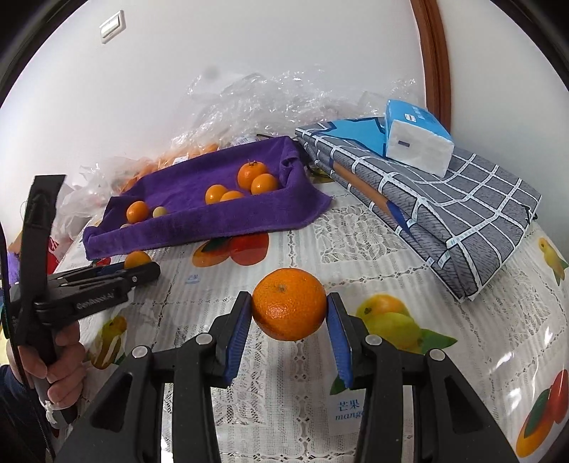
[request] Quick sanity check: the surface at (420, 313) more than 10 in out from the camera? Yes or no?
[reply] no
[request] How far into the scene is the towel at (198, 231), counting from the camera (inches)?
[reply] 8.8 in
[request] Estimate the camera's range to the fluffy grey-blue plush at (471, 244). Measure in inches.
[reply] no fluffy grey-blue plush in this image
